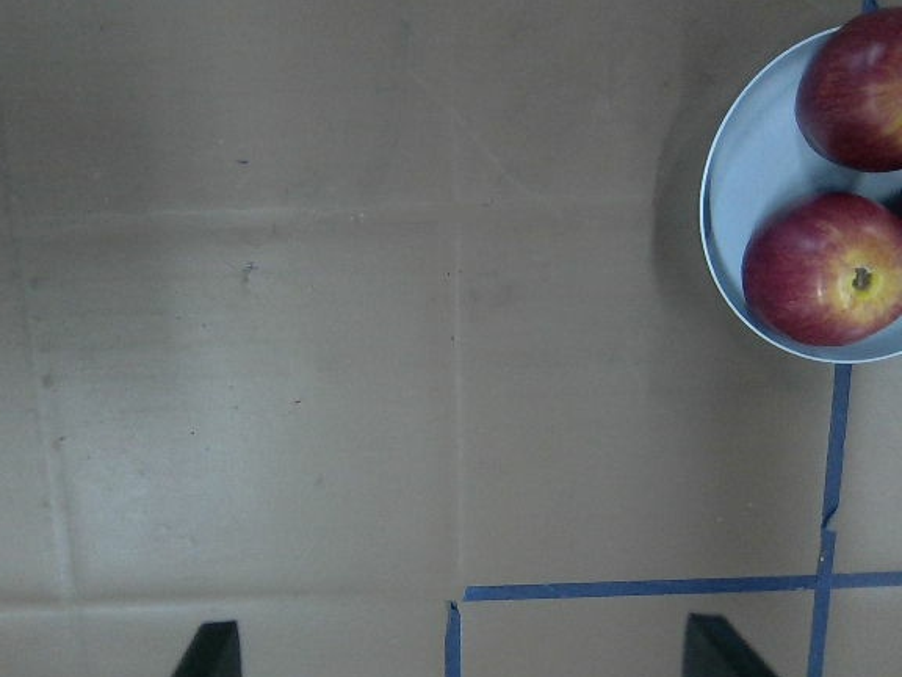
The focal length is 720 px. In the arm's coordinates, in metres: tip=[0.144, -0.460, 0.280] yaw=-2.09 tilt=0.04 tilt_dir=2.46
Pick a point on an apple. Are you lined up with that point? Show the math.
Apple: pixel (824, 262)
Where the gripper would land: (428, 408)
Offset right in the picture: about 0.194 m
Offset up in the picture: about 0.083 m
Picture right, in the arm's axes = (cos(yaw), sin(yaw)) = (cos(-2.09), sin(-2.09)) = (-0.496, -0.868)
Picture up, in the arm's axes = (-sin(yaw), cos(yaw)) = (0.868, -0.496)
Move = offset right * picture right + offset up * picture up = 0.194 * (-0.496, -0.868) + 0.083 * (0.868, -0.496) = (-0.024, -0.210) m
New position = tip + move = (0.144, -0.460) + (-0.024, -0.210) = (0.120, -0.670) m
Distance to move = sqrt((-0.024)^2 + (-0.210)^2) = 0.211 m
Lined up (within 0.02 m)? 0.211 >= 0.02, so no
